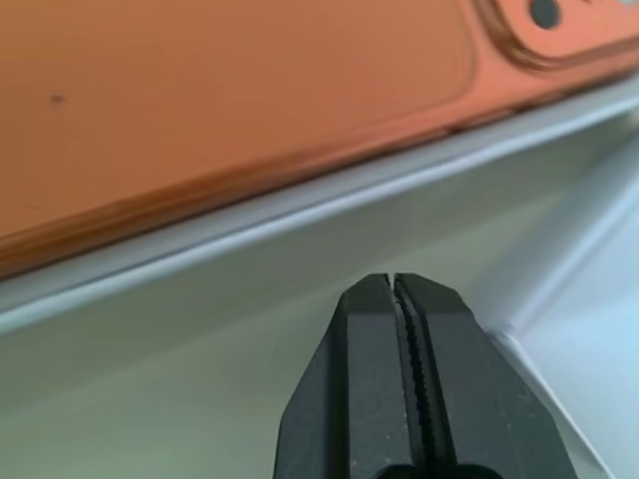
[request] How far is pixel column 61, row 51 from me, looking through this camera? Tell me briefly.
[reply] Pixel column 61, row 51 lies at roughly 8.2 cm from the camera.
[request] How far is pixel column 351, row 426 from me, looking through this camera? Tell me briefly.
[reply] Pixel column 351, row 426 lies at roughly 6.1 cm from the camera.
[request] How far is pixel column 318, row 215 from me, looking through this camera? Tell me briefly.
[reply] Pixel column 318, row 215 lies at roughly 9.2 cm from the camera.
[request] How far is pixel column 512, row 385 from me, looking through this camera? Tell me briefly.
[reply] Pixel column 512, row 385 lies at roughly 6.6 cm from the camera.
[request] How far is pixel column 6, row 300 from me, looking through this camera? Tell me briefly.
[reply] Pixel column 6, row 300 lies at roughly 8.1 cm from the camera.
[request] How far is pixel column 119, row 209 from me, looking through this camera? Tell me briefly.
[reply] Pixel column 119, row 209 lies at roughly 8.1 cm from the camera.
